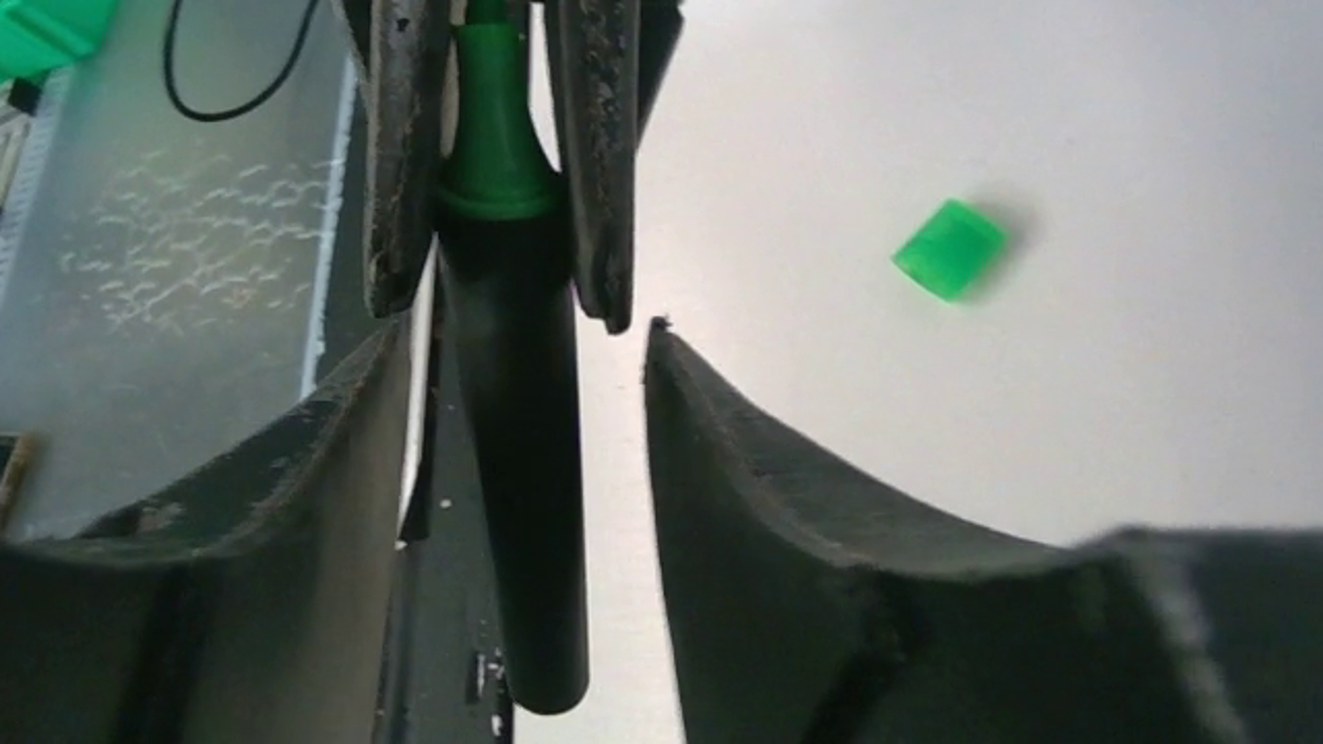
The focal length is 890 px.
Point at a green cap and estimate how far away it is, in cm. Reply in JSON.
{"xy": [947, 257], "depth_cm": 31.2}
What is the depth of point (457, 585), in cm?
37.1
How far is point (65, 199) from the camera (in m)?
0.68
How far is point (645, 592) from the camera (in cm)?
33.2
